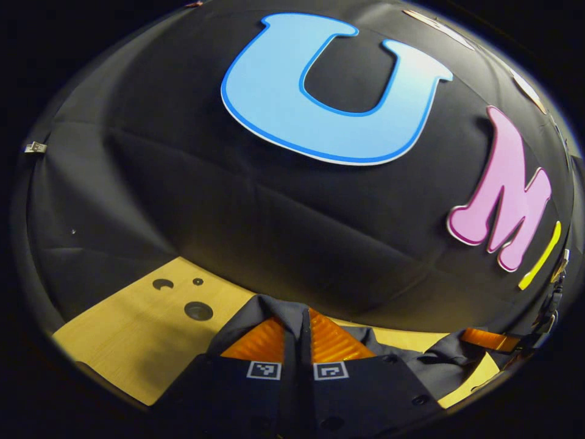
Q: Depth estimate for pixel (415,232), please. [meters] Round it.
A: around 0.25 m
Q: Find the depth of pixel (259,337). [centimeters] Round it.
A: around 9 cm
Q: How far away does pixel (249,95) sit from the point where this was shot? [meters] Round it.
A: around 0.21 m
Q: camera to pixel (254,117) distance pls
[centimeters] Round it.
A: around 22 cm
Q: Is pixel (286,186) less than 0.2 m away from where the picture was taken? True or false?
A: false
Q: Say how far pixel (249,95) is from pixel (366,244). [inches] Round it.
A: around 12 in
